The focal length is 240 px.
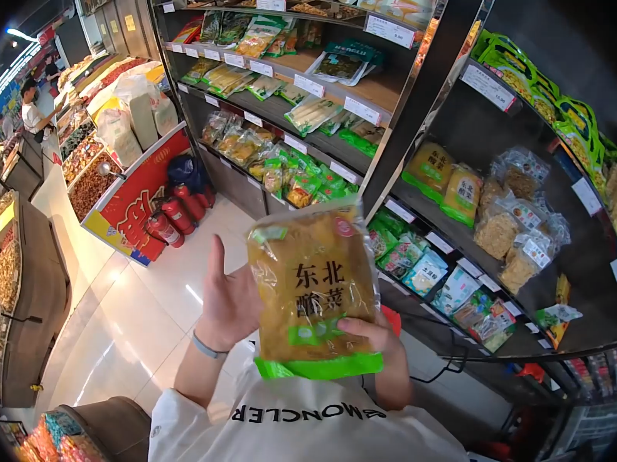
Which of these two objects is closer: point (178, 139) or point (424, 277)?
point (424, 277)

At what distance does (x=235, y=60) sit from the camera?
1.923ft

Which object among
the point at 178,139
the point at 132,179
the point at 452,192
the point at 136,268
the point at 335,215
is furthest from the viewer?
the point at 136,268

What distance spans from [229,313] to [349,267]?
16.7cm

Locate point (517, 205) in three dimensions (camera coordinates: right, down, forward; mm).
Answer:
(607, -81, 483)

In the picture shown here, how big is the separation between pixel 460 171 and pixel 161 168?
62.36 inches

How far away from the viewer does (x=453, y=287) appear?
0.959 m

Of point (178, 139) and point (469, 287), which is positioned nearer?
point (469, 287)

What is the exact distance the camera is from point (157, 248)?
5.099 ft

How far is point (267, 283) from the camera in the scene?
256 millimetres

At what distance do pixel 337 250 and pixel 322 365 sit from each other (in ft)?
0.554

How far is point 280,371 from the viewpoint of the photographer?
290 mm

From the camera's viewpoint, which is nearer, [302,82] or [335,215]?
[335,215]

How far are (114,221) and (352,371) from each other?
4.852 feet

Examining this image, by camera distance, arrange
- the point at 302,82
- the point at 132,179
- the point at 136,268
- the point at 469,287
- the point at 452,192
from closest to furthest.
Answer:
the point at 302,82, the point at 452,192, the point at 469,287, the point at 132,179, the point at 136,268

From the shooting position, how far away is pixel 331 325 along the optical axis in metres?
0.290

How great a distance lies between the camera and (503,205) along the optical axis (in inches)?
20.45

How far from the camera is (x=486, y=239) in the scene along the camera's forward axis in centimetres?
60.6

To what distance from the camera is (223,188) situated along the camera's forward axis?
179.1cm

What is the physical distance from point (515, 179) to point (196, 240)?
6.732 ft

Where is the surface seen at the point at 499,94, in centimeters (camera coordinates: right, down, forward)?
(33.0, -24.1, 25.4)

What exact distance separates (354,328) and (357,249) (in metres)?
0.108

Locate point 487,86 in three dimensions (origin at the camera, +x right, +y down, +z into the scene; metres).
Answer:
(0.310, -0.256, 0.264)
